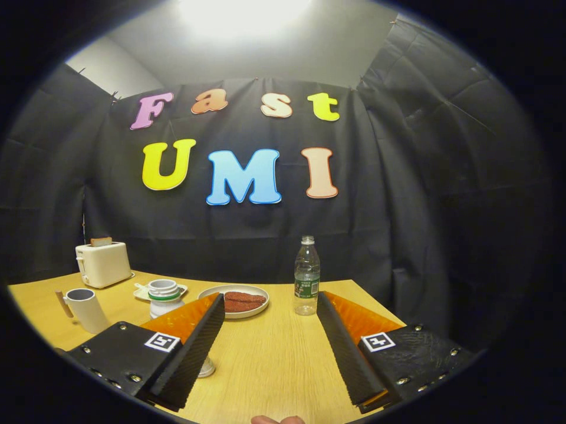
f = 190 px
Estimate how far from the lens the point at <147, 309> is.
Answer: 37.5 cm
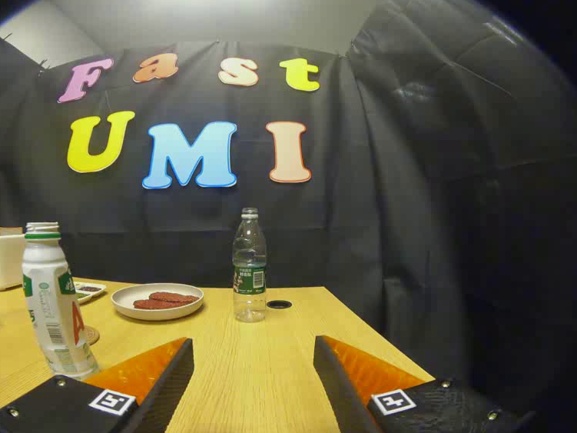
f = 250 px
Estimate how far from the lens the point at <323, 345> is.
Answer: 12.6 cm
